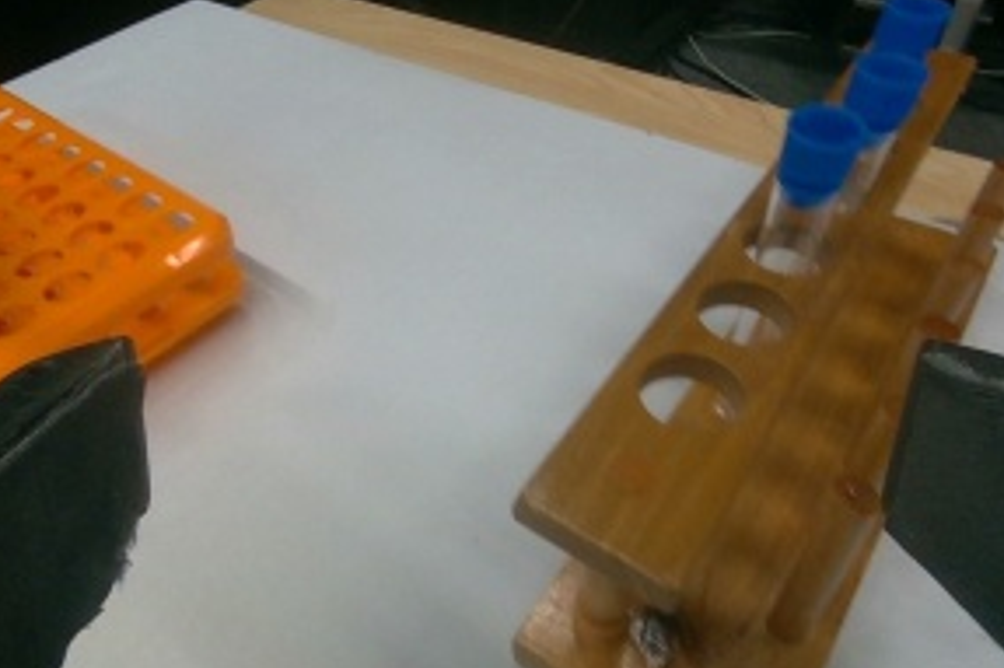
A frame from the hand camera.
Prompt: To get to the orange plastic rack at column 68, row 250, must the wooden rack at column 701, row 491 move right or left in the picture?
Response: Left

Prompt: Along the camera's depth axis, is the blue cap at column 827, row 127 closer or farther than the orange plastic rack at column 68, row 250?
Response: Closer

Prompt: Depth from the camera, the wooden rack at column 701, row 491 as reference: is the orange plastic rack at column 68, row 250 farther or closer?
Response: Farther

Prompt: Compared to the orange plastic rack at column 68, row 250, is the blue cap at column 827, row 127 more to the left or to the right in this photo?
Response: Right

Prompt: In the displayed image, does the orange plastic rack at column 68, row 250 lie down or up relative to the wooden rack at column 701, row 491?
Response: Up

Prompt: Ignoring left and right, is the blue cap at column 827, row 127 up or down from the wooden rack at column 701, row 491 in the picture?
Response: Up

